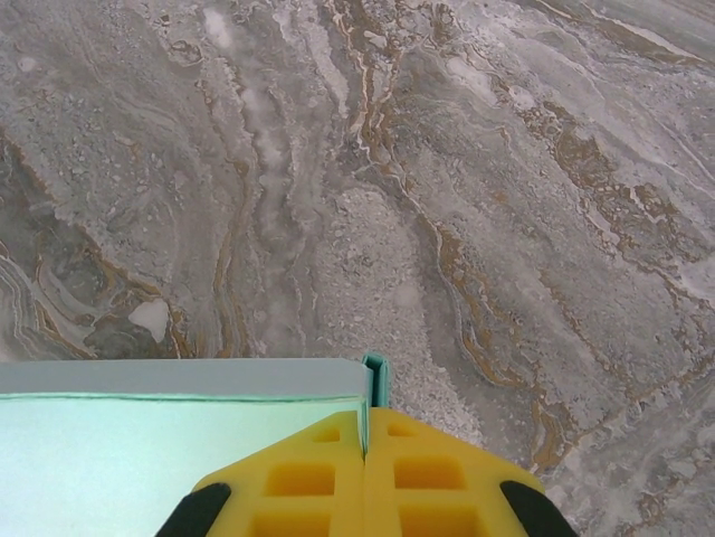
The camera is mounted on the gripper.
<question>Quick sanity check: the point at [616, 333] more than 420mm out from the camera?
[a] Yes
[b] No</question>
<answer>[b] No</answer>
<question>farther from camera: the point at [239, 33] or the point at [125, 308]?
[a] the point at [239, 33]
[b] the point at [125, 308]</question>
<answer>[a] the point at [239, 33]</answer>
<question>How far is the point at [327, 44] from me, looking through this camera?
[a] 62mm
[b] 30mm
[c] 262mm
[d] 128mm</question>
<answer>[c] 262mm</answer>
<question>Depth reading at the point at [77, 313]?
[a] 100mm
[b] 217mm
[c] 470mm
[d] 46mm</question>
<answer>[b] 217mm</answer>
